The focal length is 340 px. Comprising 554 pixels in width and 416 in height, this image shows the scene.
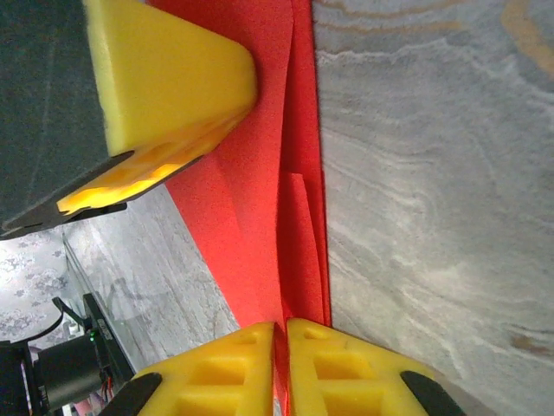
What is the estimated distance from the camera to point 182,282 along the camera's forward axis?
16.8 centimetres

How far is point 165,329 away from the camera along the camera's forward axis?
20.5 centimetres

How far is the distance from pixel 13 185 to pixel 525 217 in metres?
0.100

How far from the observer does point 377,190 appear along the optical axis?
69mm

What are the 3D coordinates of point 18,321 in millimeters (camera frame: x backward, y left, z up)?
(-594, 461, -200)

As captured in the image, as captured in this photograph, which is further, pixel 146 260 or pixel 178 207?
pixel 146 260

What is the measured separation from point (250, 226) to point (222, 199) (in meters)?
0.019

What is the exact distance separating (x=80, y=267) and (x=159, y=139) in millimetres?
498

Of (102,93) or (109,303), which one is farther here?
(109,303)

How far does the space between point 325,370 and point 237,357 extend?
0.062 feet

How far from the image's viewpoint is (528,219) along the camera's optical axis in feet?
0.163

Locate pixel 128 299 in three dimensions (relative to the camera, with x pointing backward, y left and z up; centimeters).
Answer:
(-27.4, 12.2, -7.4)

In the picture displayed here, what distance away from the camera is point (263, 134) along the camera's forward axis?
0.294 feet

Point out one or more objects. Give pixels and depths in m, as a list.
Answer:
- layered red folds (268, 199): 0.092 m

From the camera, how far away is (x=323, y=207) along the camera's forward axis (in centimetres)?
8.1

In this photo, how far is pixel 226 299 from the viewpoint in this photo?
0.422 feet

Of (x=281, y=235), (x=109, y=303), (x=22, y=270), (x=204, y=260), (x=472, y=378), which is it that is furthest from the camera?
(x=22, y=270)

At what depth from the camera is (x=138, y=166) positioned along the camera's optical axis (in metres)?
0.087
